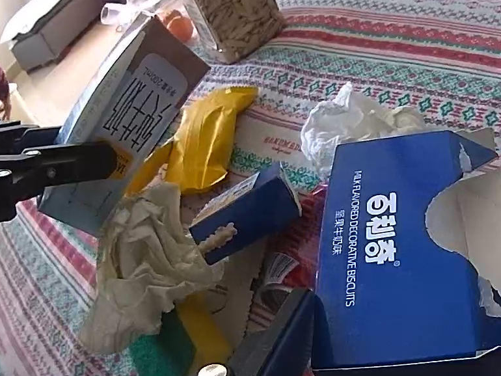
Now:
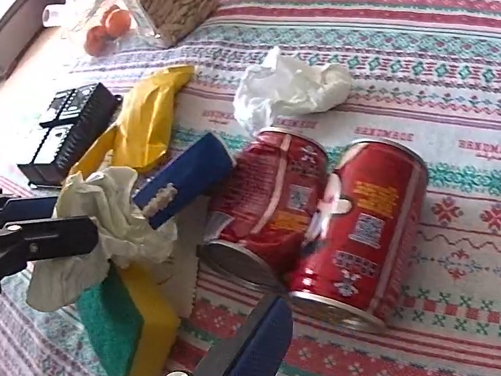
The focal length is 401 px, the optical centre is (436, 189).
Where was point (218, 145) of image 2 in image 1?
[284, 187]
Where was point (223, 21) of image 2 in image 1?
[289, 44]
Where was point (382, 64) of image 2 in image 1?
[455, 109]
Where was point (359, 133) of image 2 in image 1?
hidden
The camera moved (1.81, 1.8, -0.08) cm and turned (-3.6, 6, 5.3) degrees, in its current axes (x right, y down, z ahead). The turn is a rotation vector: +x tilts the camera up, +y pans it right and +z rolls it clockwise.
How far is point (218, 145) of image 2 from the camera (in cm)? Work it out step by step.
In image 1: (284, 187)
Lens distortion: too large to triangulate
Estimated depth ~ 18.1 cm
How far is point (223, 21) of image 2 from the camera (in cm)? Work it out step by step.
In image 1: (289, 44)
Lens distortion: too large to triangulate
Estimated depth ~ 34.7 cm
